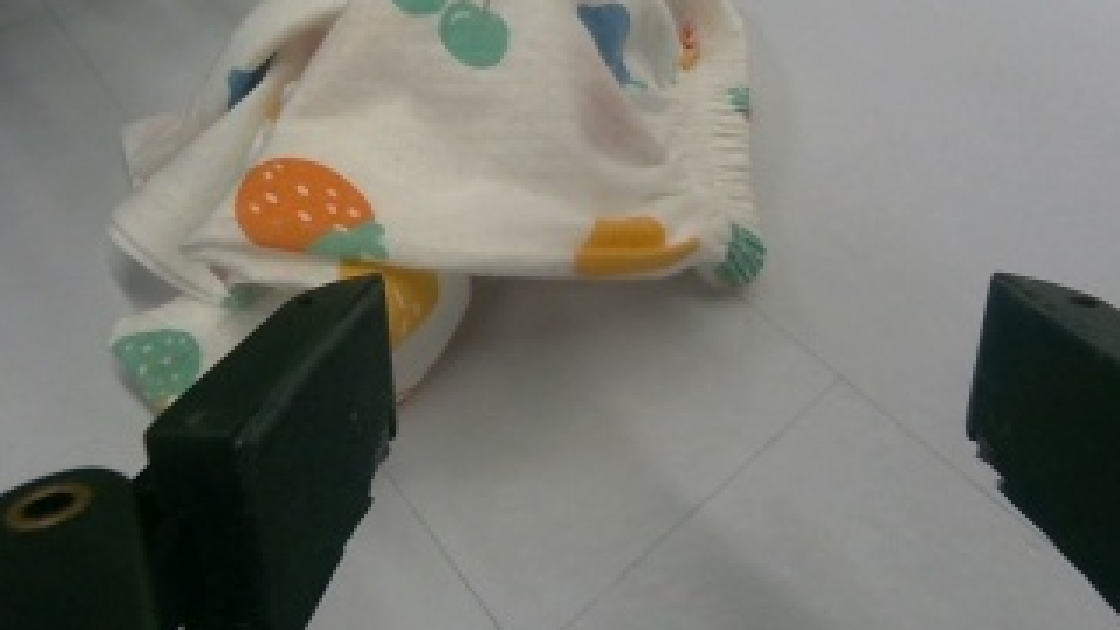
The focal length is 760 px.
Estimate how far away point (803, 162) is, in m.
0.224
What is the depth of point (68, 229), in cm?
21.8
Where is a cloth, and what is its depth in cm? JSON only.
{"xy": [467, 124], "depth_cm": 15.6}
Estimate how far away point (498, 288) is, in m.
0.199
